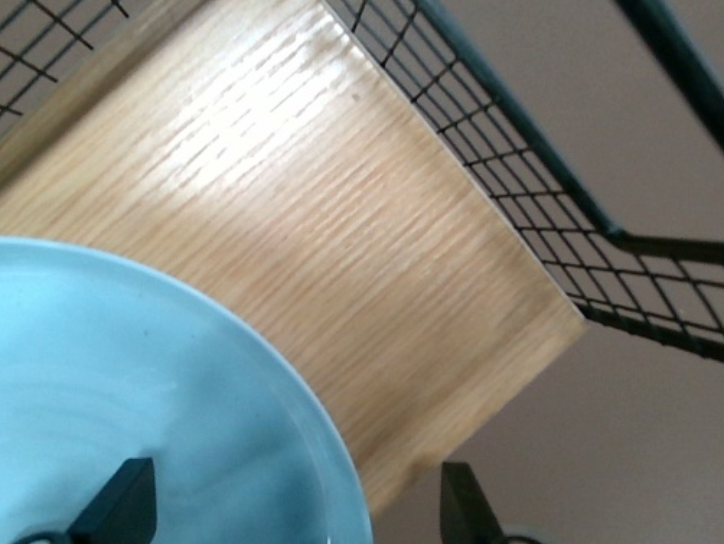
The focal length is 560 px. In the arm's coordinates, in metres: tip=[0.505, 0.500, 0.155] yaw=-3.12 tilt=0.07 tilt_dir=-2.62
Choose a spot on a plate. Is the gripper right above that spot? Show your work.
Plate: at (39, 362)
Where the gripper would land: (302, 482)
Offset right in the picture ≈ -0.070 m
Offset up in the picture ≈ 0.040 m
Picture right, in the arm's axes = (cos(yaw), sin(yaw)) = (cos(-3.12), sin(-3.12)) = (-1.000, -0.022)
Picture up, in the arm's axes = (-sin(yaw), cos(yaw)) = (0.022, -1.000)
Move = offset right × picture right + offset up × picture up = -0.070 × (-1.000, -0.022) + 0.040 × (0.022, -1.000) = (0.071, -0.038) m
New position = tip + move = (0.505, 0.500) + (0.071, -0.038) = (0.576, 0.462) m
Distance to move = √(0.071² + (-0.038)²) = 0.081 m
Lined up (within 0.02 m)? 0.081 ≥ 0.02, so no
